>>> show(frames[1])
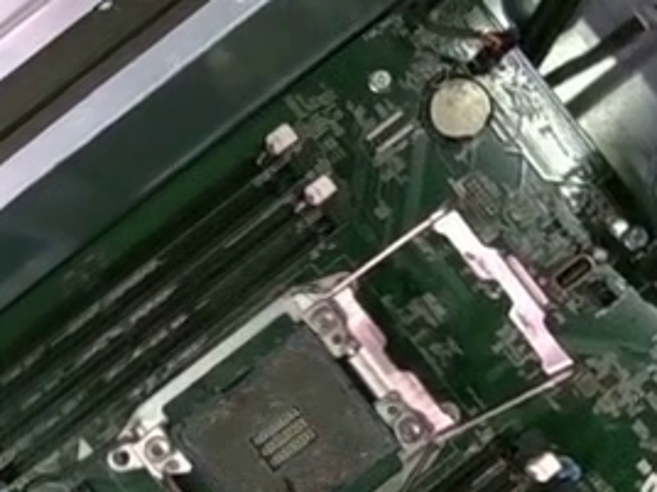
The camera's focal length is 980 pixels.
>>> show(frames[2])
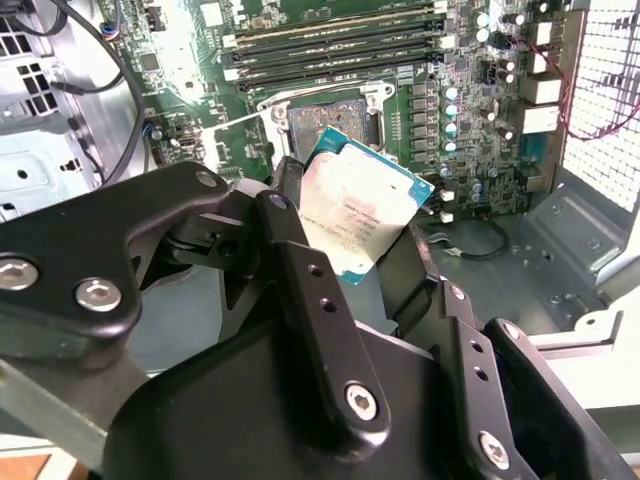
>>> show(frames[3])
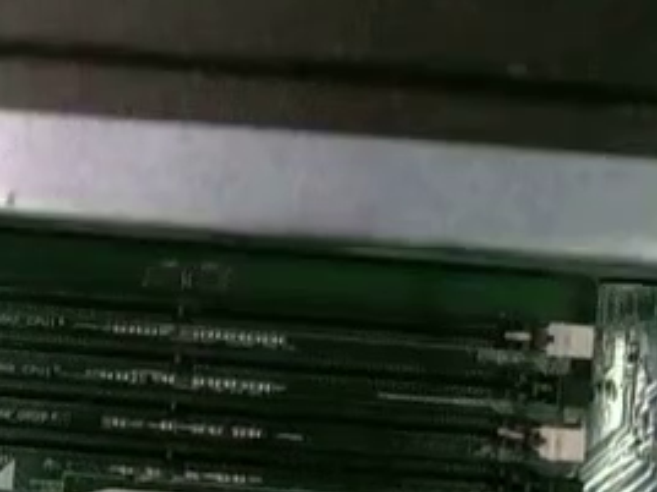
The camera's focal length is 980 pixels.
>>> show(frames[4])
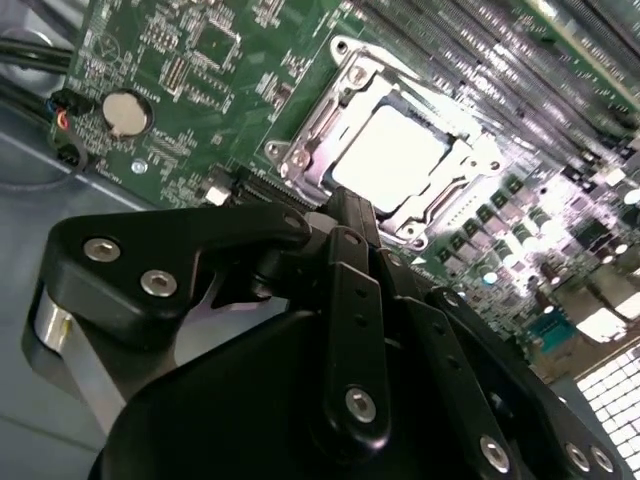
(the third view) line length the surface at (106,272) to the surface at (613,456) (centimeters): 11.8
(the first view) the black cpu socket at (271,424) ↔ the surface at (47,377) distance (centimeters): 7.6
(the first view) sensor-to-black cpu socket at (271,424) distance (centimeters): 32.2
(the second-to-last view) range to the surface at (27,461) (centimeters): 20.6
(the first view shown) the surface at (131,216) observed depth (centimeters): 32.4
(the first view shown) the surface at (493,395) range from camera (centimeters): 32.9
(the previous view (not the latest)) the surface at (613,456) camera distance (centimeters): 21.3
